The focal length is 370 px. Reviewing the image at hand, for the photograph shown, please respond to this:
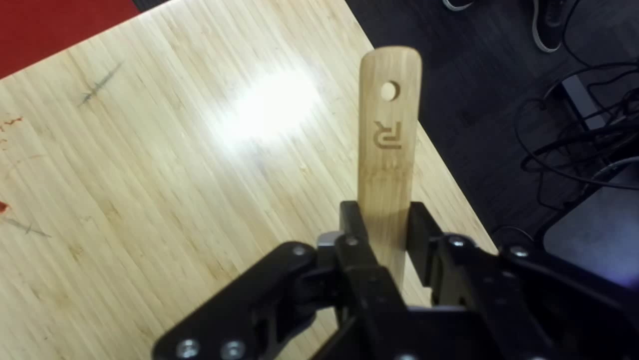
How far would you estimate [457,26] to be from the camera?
1319 millimetres

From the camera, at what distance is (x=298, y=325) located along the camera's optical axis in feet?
0.393

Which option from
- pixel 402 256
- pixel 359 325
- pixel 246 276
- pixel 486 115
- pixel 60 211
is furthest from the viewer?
pixel 486 115

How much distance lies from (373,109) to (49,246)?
0.246 meters

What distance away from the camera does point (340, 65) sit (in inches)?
12.14

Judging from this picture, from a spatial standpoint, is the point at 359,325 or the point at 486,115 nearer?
the point at 359,325

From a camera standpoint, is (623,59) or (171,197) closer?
(171,197)

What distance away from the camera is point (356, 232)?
0.444 feet

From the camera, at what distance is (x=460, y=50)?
1317mm

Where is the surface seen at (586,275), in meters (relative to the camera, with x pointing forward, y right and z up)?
(0.108, 0.079, -0.028)

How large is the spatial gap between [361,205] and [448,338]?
0.262 feet

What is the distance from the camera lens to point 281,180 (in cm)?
28.9

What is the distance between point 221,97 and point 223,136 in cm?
3.1

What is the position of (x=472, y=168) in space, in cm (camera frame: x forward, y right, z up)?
(128.6, 53.9, 4.8)

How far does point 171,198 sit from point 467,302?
22.9 cm

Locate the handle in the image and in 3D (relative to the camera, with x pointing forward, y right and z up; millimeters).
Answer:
(389, 165), at (153, 30, 7)

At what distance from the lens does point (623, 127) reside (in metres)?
0.840

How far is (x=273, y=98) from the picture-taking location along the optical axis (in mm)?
295
